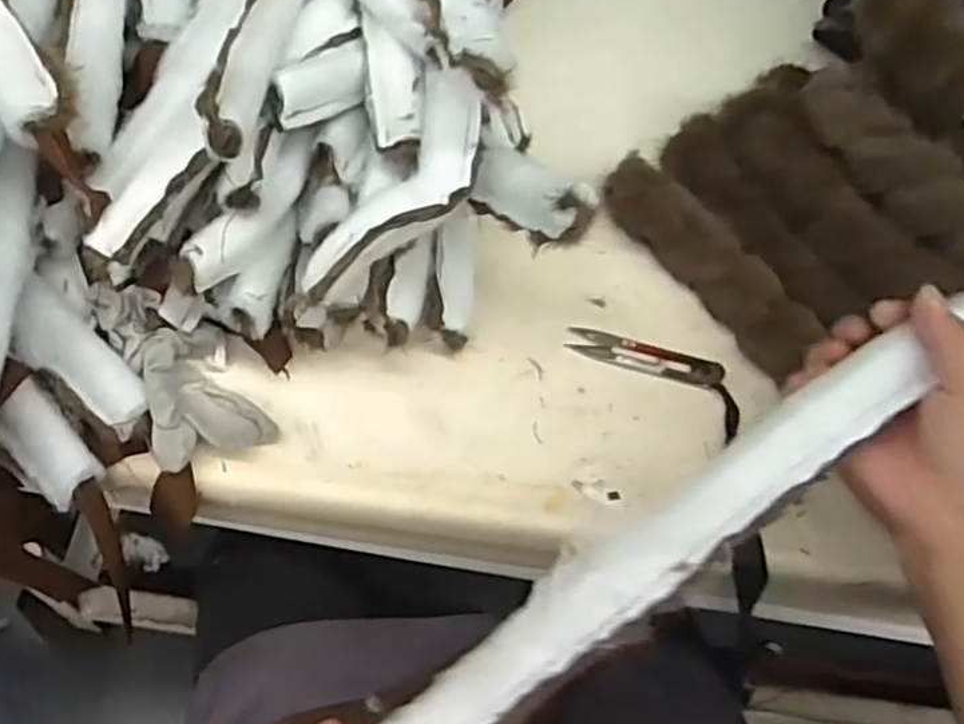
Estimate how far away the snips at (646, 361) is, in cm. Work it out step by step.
Opposite edges: (569, 338), (725, 379)
True size: about 10.5 cm
Apparent size = sqrt((725 - 569)^2 + (379 - 338)^2) = 161 px
Focal length: about 790 px
Distance = focal length * true size / apparent size = 790 * 10.5 / 161 = 51.5 cm
